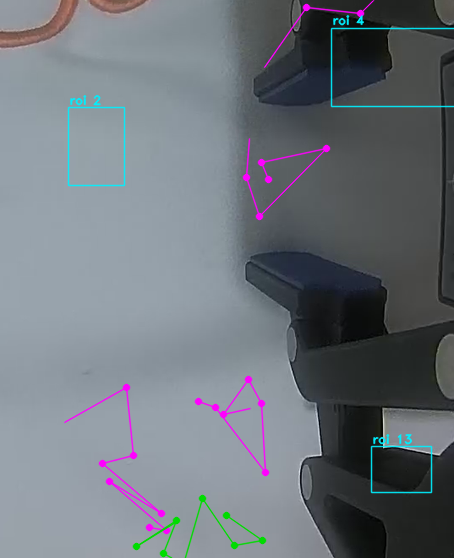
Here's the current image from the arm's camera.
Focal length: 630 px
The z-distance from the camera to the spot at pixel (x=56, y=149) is 6 in.
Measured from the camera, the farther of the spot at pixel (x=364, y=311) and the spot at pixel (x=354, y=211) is the spot at pixel (x=354, y=211).
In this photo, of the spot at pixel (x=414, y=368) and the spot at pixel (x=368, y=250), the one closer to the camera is the spot at pixel (x=414, y=368).
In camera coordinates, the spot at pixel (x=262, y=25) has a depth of 6 in.
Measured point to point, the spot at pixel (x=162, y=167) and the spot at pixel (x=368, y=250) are 2 in apart.
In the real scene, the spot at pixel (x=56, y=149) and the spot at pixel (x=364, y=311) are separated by 4 in, point to point.
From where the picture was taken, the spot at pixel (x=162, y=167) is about 6 in away.
